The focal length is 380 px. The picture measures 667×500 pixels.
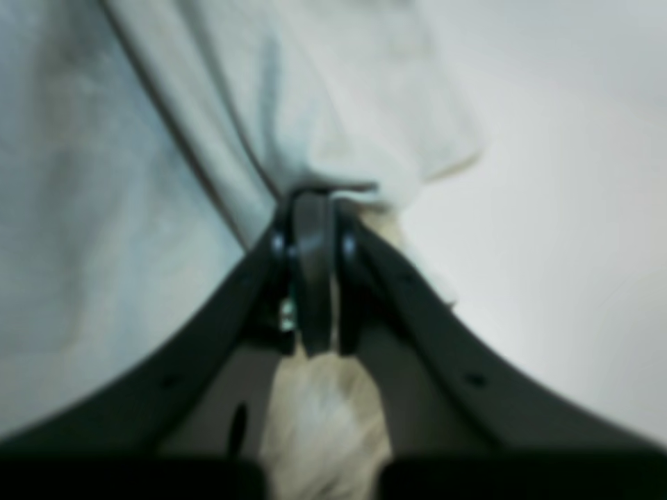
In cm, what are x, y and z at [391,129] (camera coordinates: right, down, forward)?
(2.3, -4.7, 15.0)

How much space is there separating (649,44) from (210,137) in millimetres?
186

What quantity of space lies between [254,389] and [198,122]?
93mm

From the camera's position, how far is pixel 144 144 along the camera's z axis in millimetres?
136

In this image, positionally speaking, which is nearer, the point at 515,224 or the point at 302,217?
the point at 302,217

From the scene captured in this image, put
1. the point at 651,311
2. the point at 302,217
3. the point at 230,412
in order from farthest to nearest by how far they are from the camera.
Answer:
the point at 651,311
the point at 302,217
the point at 230,412

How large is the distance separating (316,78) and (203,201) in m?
0.062

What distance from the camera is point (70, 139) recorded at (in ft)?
0.425

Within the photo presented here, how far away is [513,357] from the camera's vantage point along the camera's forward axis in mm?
176

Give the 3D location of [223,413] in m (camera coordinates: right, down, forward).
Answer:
(-0.018, 0.027, 0.062)

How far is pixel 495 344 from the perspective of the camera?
0.567 ft

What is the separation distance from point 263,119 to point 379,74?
50 mm

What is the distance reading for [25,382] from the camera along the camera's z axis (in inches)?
5.51

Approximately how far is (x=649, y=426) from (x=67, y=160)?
296mm

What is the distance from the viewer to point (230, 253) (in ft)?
0.481

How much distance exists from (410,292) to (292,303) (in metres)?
0.034

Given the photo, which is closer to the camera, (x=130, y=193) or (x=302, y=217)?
(x=302, y=217)

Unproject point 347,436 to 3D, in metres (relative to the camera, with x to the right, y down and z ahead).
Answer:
(0.006, 0.082, 0.168)

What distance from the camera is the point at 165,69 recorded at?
127 millimetres

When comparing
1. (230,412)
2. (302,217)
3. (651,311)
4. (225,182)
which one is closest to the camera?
(230,412)

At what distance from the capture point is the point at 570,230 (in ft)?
0.557

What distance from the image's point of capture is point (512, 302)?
17.1 centimetres

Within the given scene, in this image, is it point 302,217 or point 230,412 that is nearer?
point 230,412
